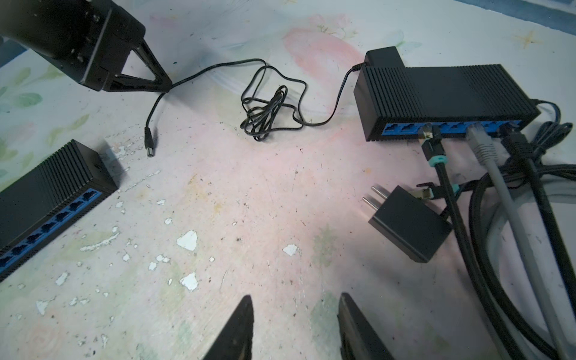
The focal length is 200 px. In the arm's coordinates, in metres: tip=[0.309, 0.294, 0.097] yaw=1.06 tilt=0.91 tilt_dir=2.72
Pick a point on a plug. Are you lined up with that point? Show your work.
Plug: at (405, 220)
Going straight down, the gripper lands at: (302, 298)
Gap right in the picture ≈ 0.085 m
Gap up in the picture ≈ 0.051 m
Picture right, in the arm's axes = (cos(yaw), sin(yaw)) = (cos(1.06), sin(1.06)) = (0.489, 0.872)
Picture up, in the arm's axes = (-sin(yaw), cos(yaw)) = (-0.872, 0.489)
Move = gap right * picture right + gap up * picture up = 0.085 * (0.489, 0.872) + 0.051 * (-0.872, 0.489) = (-0.003, 0.099) m
Target = tip + move = (0.309, 0.294) + (-0.003, 0.099) = (0.306, 0.393) m
Distance to move = sqrt((-0.003)^2 + 0.099^2) = 0.099 m
Lined up (within 0.02 m)? 0.099 >= 0.02, so no
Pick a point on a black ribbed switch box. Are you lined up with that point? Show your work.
Black ribbed switch box: at (69, 184)
Going straight down, the gripper lands at: (302, 298)
Gap right in the picture ≈ -0.228 m
Gap up in the picture ≈ 0.098 m
Picture right, in the arm's axes = (cos(yaw), sin(yaw)) = (cos(1.06), sin(1.06)) = (0.489, 0.872)
Picture up, in the arm's axes = (-sin(yaw), cos(yaw)) = (-0.872, 0.489)
Move = gap right * picture right + gap up * picture up = -0.228 * (0.489, 0.872) + 0.098 * (-0.872, 0.489) = (-0.197, -0.151) m
Target = tip + move = (0.309, 0.294) + (-0.197, -0.151) = (0.112, 0.143) m
Distance to move = sqrt((-0.197)^2 + (-0.151)^2) = 0.248 m
Lined up (within 0.02 m)? 0.248 >= 0.02, so no
